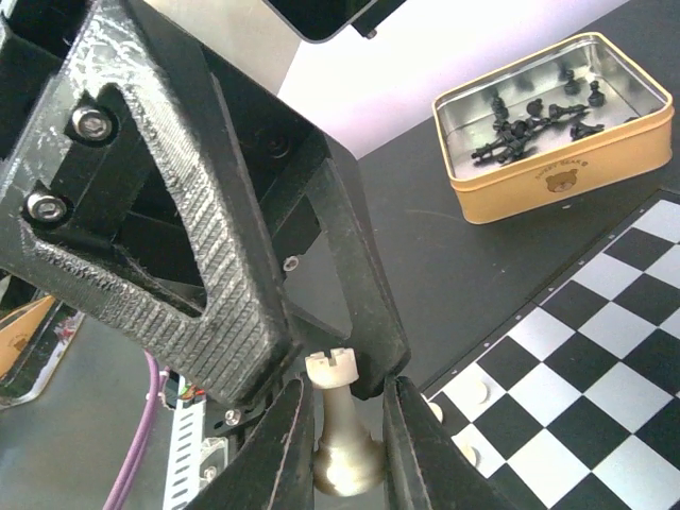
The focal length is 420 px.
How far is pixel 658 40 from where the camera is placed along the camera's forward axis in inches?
18.27

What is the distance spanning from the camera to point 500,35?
2.012 feet

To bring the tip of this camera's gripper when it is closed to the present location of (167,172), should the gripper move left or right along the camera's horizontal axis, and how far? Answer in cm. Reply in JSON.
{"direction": "left", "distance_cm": 3.3}

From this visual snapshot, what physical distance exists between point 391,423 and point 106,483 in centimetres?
47.8

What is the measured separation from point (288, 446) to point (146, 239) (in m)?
0.083

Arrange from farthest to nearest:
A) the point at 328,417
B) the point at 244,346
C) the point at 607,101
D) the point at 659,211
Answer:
1. the point at 607,101
2. the point at 659,211
3. the point at 328,417
4. the point at 244,346

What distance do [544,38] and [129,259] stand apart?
0.726 m

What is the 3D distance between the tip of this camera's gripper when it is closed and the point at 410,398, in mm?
22

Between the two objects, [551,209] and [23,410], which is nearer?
[551,209]

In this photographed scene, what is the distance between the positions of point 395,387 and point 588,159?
354 millimetres

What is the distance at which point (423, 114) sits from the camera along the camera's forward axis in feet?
2.184

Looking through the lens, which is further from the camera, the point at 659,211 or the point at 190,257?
the point at 659,211

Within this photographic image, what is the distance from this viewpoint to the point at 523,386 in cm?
27.4

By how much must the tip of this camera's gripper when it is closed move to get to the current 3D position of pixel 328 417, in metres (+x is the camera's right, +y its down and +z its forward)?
(-0.004, 0.000, -0.009)

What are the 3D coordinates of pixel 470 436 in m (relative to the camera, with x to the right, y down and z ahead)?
(0.088, 0.118, 0.270)

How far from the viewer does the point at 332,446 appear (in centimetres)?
8.4

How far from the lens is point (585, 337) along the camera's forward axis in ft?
0.904

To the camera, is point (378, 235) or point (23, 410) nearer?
point (378, 235)

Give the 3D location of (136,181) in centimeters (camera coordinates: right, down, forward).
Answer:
(-4.6, -1.7, 9.5)

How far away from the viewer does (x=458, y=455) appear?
59mm

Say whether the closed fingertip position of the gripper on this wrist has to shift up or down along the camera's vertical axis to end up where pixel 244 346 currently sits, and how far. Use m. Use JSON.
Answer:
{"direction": "up", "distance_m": 0.019}

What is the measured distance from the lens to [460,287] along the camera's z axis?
14.62 inches

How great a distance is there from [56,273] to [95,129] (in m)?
0.031

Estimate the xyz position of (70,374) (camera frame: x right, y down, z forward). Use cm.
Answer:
(-39.0, 17.4, 60.5)

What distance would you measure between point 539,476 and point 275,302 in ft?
0.799

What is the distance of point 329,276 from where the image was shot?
1.539 ft

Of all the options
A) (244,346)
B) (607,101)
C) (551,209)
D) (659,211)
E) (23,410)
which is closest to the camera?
(244,346)
